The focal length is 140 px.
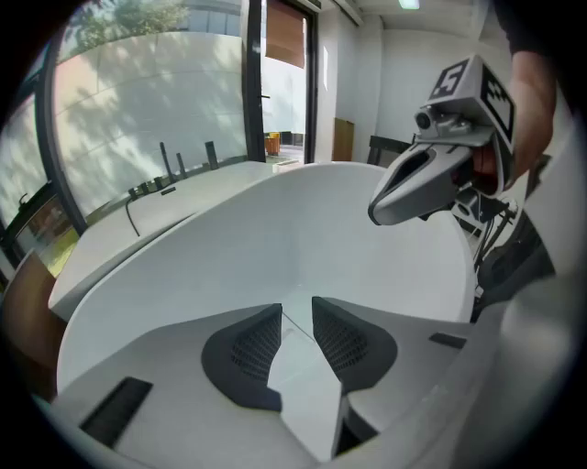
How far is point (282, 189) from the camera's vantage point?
530 millimetres

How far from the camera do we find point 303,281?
690mm

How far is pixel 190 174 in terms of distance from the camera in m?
0.819

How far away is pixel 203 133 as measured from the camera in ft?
2.566

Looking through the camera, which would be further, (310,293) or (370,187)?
(310,293)

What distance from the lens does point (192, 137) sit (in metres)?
0.743

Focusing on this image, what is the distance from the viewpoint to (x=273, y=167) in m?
0.894

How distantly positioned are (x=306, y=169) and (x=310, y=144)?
1.295 m

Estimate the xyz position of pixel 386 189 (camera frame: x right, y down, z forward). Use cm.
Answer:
(8.8, -4.3, 11.5)

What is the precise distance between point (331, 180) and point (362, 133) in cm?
166.3

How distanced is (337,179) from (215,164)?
92.5cm

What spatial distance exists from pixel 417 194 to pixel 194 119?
1287 mm

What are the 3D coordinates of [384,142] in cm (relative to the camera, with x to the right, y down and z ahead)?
(94.3, -95.4, 113.7)

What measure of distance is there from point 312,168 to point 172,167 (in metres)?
0.962

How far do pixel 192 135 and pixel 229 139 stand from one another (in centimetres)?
30.3

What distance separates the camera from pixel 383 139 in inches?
44.61

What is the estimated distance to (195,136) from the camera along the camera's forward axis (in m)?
0.755

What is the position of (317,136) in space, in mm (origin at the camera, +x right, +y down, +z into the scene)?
(279, -1156, 1443)

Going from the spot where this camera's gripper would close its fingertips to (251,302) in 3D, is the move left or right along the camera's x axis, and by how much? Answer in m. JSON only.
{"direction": "left", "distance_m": 0.202}

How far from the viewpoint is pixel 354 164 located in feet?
1.428

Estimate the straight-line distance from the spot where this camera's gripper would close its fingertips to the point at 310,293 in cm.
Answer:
60.1

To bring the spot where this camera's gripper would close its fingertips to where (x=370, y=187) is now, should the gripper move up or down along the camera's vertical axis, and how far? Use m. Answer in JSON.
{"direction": "up", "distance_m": 0.207}
